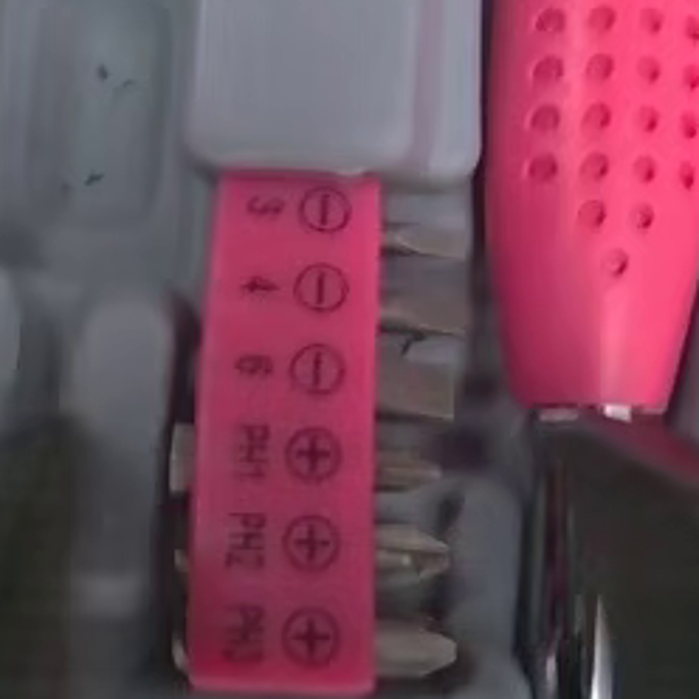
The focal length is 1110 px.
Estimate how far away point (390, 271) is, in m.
0.102
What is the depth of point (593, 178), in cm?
9.9
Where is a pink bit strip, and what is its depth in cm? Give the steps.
Pixel: (286, 497)
Edges: (278, 695), (294, 174)
Size in pixels = √((294 - 278)² + (695 - 174)²) = 521 px
Actual size ≈ 4.6 cm
Depth = focal length · actual size / size in pixels = 1110 · 4.6 / 521 = 9.8 cm
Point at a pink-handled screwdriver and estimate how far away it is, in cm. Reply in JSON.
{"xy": [596, 71], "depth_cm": 10.1}
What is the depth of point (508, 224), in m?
0.101
